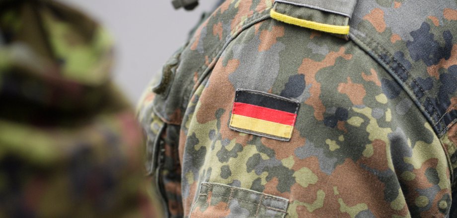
point (x=218, y=49) camera distance (cm): 52
the yellow stripe of flag at (x=261, y=126) distance from viewpoint (cm): 48
lens-to-yellow shoulder loop at (x=309, y=23) distance (cm): 47
farther from camera (the german flag patch at (x=264, y=114) vs point (x=31, y=50)): german flag patch at (x=264, y=114)
the red stripe of flag at (x=264, y=113) z-depth (cm): 48
point (x=210, y=45) behind point (x=6, y=15) (depth) (cm): 18
